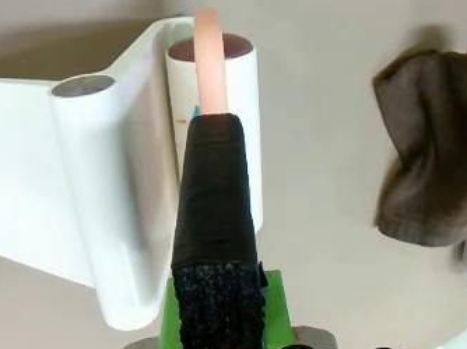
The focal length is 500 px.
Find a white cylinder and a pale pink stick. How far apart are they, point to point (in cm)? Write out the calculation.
White cylinder: pixel (90, 109), depth: about 16.5 cm
Pale pink stick: pixel (207, 30), depth: about 18.7 cm
Gap in the image plane: about 5.2 cm
Depth gap = 18.7 - 16.5 = 2.2 cm
Total distance = sqrt(gap in the image plane^2 + depth gap^2) = sqrt(5.2^2 + 2.2^2) = 5.6 cm
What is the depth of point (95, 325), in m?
0.323
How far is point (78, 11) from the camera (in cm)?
23.6
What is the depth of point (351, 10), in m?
0.312
